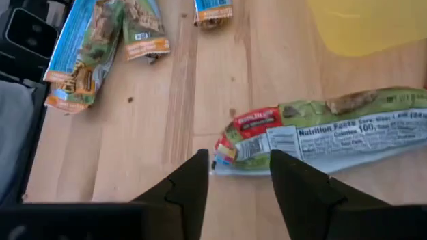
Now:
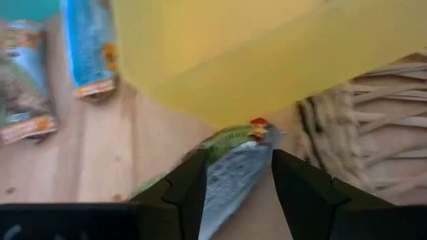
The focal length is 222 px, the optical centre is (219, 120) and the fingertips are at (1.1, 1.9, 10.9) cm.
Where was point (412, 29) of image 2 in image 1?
out of view
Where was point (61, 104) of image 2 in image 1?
[170, 31]
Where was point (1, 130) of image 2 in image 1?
[128, 47]
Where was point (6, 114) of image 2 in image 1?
[129, 33]
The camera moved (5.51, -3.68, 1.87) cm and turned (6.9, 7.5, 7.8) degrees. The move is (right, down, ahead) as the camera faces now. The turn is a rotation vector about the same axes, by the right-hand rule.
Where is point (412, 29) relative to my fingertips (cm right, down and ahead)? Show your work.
In image 1: out of view, so can't triangulate
Depth by eye ≈ 9.5 cm
Right of the camera = (x − centre x) × depth / focal length = (412 − 219) × 9.5 / 222 = 8.3 cm
Down from the camera = (y − centre y) × depth / focal length = (29 − 120) × 9.5 / 222 = -3.9 cm
Offset = (right, down, depth) − fingertips = (8.3, -3.9, 9.5) − (1.1, 1.9, 10.9) = (7.2, -5.8, -1.4) cm
If I closed now, would that point be between the fingertips? no
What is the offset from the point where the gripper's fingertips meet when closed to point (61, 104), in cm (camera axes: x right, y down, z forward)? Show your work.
In image 1: (170, 31)
Lens distortion: small
Corrected for the turn = (170, 31) rotated by (-6.9, -7.5, -7.8) degrees = (131, 67)
Shift in x = 131 − 61 = 70 px
Pixels from centre = 131 − 219 = -88 px
Depth = (focal length × move right − pixels from centre × move ahead) / shift = (222 × 5.51 − (-88) × 1.87) / 70 = (1223.22 − (-164.56)) / 70 = 1387.78 / 70 = 19.8 cm
Right of the camera ≈ -14.3 cm
Down from the camera ≈ -1.4 cm
Offset = (right, down, depth) − fingertips = (-14.3, -1.4, 19.8) − (1.1, 1.9, 10.9) = (-15.4, -3.3, 8.9) cm
If I closed now, would that point be between the fingertips? no
